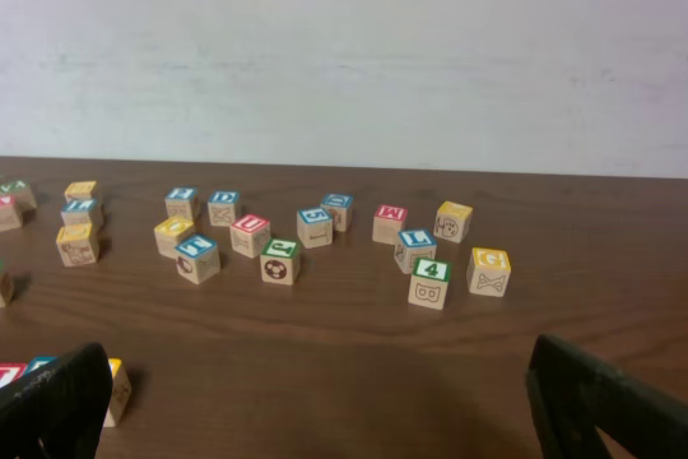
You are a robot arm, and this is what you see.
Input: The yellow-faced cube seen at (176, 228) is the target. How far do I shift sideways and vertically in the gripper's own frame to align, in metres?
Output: 0.137 left and 0.102 down
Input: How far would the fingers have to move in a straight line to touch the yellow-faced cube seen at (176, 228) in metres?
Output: 0.348
